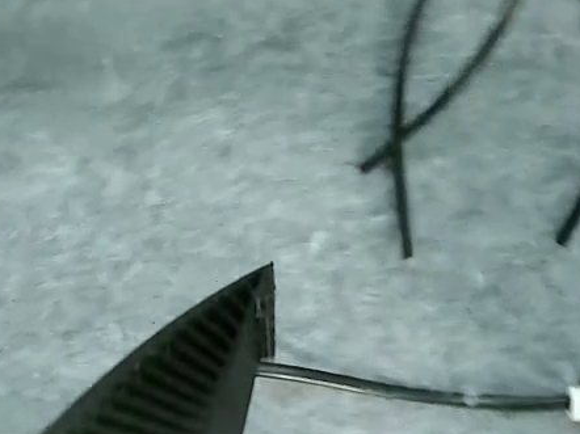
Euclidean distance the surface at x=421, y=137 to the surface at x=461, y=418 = 4 inches
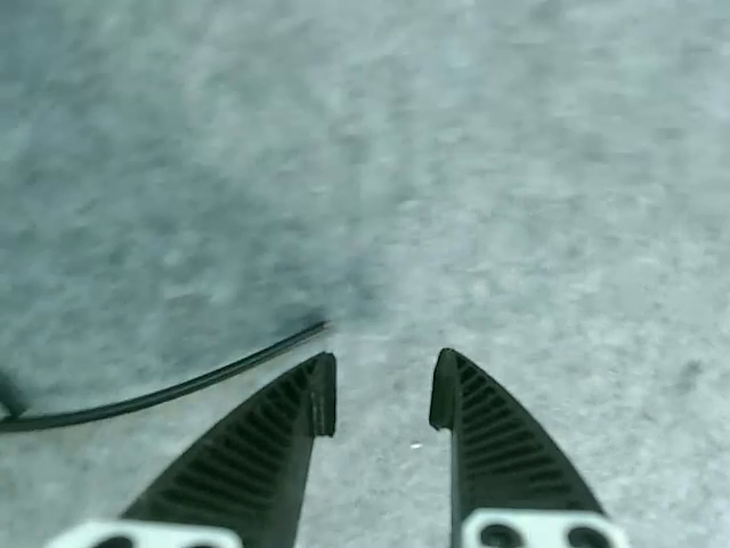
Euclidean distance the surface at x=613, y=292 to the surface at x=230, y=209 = 4 inches
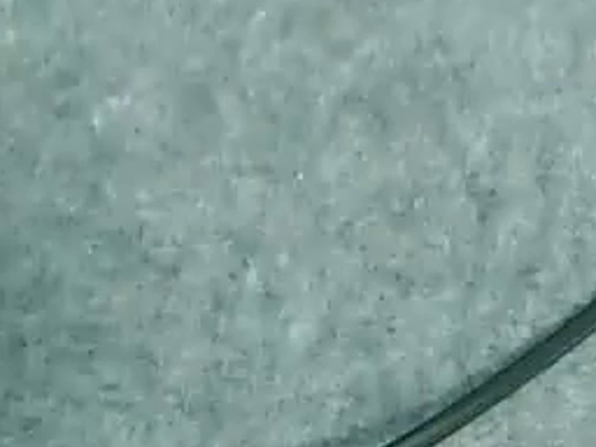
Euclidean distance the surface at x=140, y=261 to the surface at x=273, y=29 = 2 inches
